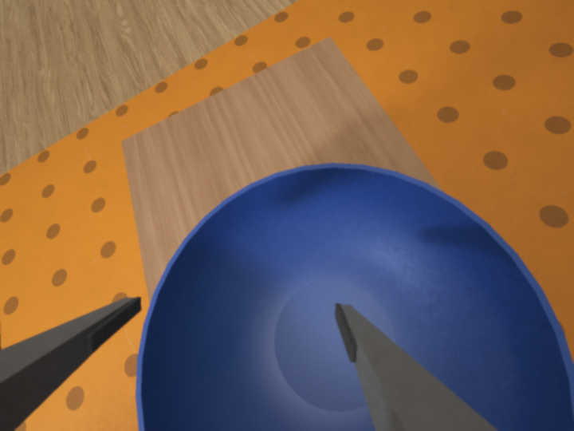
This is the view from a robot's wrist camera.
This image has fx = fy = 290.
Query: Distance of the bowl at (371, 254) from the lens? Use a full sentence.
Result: Seen from the camera, the bowl at (371, 254) lies at a depth of 18.9 centimetres.
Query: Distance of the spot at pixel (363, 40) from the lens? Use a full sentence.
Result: Seen from the camera, the spot at pixel (363, 40) lies at a depth of 27.3 centimetres.
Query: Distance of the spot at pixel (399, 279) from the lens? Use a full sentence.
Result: Seen from the camera, the spot at pixel (399, 279) lies at a depth of 18.2 centimetres.
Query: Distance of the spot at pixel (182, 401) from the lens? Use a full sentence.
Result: Seen from the camera, the spot at pixel (182, 401) lies at a depth of 15.6 centimetres.
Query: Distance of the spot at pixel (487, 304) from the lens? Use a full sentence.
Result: Seen from the camera, the spot at pixel (487, 304) lies at a depth of 14.5 centimetres.
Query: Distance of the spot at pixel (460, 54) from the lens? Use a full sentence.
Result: Seen from the camera, the spot at pixel (460, 54) lies at a depth of 24.3 centimetres.
